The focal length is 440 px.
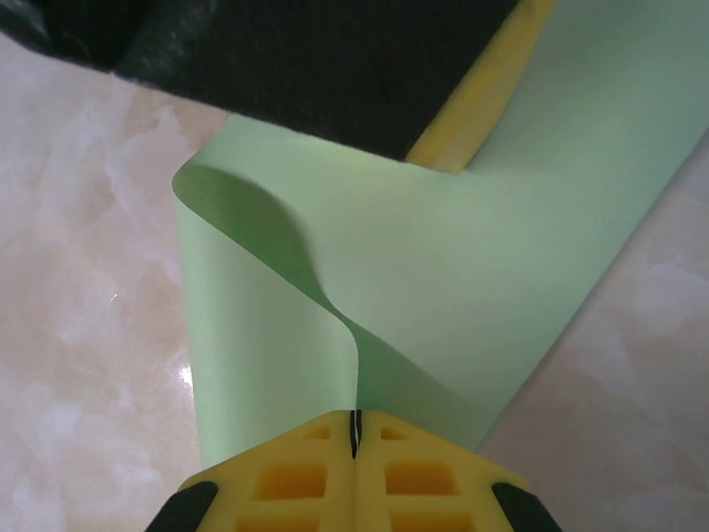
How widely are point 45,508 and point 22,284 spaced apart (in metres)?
0.066

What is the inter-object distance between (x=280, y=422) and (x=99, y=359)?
0.060 m

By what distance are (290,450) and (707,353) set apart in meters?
0.081

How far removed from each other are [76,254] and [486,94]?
12.4 cm

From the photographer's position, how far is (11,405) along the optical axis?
130 millimetres

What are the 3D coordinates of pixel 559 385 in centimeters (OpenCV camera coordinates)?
(4.3, 2.4, 9.0)

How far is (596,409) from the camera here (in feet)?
0.286

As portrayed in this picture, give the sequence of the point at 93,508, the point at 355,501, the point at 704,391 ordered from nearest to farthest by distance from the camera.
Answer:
the point at 355,501, the point at 704,391, the point at 93,508

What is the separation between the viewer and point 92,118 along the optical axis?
0.134 metres

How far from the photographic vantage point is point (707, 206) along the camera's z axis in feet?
0.282

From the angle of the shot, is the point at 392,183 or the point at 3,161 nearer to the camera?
the point at 392,183

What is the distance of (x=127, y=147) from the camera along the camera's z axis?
0.129 meters

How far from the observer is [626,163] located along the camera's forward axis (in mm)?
90

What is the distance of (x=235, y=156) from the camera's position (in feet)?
0.376

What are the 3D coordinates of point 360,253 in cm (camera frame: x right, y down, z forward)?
(0.1, -0.4, 10.1)

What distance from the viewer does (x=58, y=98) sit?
0.456 ft

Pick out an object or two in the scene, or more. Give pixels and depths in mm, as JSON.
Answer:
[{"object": "paper", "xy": [443, 278], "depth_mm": 96}]

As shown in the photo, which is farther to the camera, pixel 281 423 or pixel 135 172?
pixel 135 172
